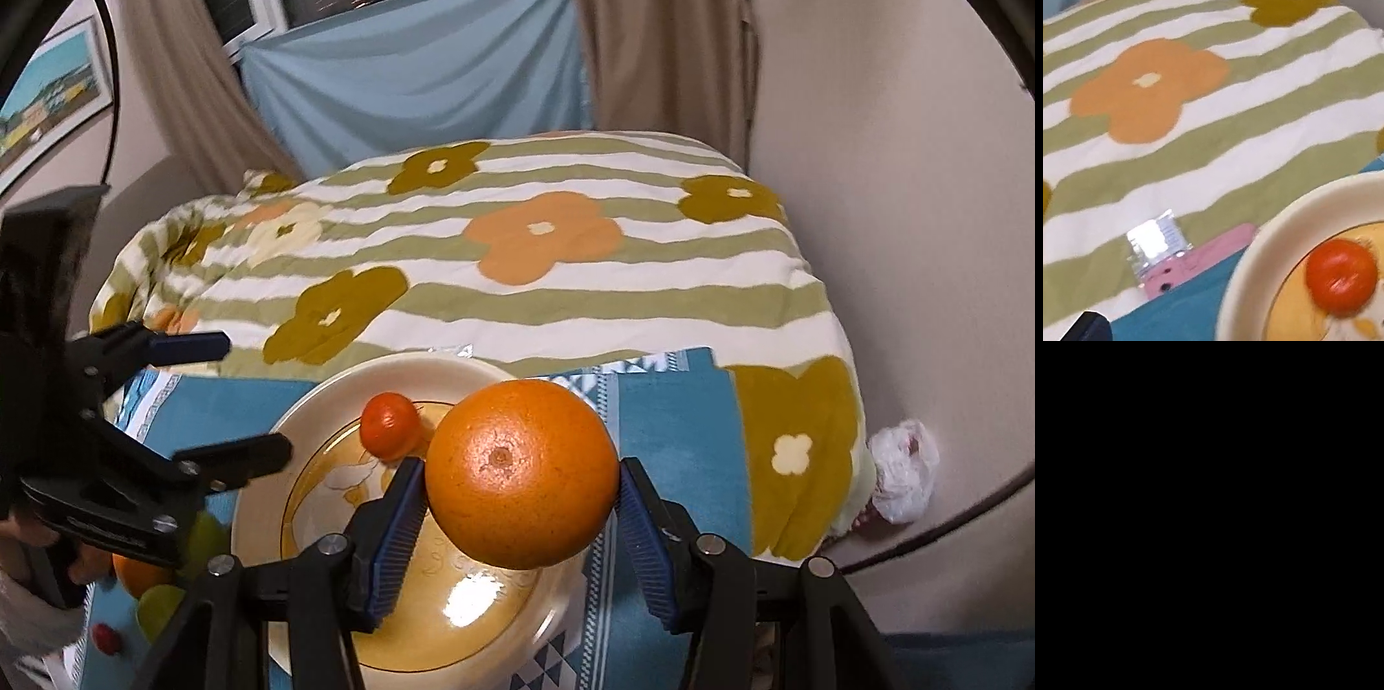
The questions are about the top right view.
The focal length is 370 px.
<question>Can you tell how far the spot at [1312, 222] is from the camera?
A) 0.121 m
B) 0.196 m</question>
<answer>B</answer>
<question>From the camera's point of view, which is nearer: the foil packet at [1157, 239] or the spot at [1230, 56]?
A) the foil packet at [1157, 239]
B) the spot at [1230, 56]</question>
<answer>A</answer>
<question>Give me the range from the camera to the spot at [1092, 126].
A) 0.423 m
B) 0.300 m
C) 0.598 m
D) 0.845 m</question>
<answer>C</answer>
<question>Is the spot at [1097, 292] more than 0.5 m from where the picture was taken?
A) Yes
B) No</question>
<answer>B</answer>
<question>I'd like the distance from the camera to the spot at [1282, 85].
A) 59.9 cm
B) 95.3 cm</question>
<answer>A</answer>
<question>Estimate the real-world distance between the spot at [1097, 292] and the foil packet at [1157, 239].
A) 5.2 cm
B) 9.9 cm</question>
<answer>B</answer>
